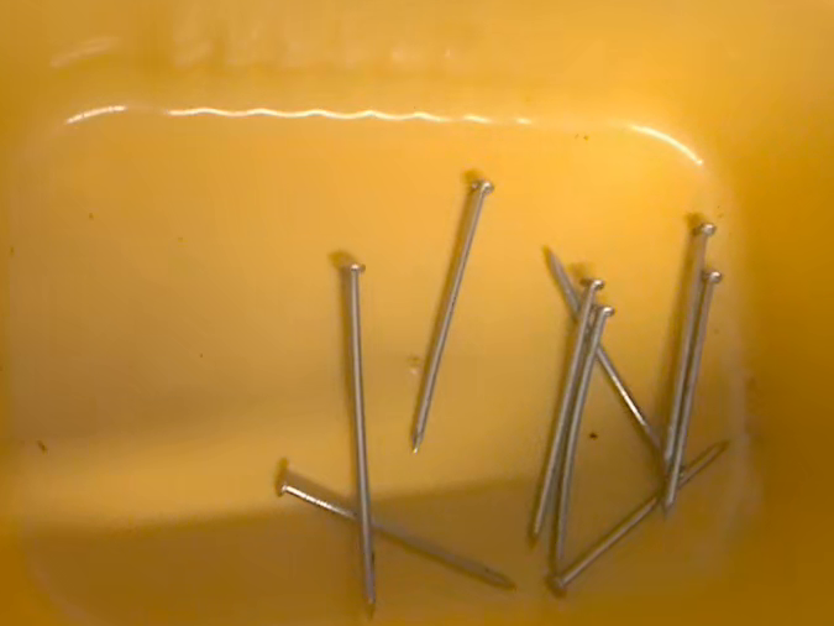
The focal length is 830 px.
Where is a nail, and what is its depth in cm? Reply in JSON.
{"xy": [478, 191], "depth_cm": 23.8}
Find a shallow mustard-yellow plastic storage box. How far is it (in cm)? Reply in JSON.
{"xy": [190, 88], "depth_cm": 21.5}
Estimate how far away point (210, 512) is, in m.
0.214
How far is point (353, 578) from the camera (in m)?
0.223
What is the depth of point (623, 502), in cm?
24.6
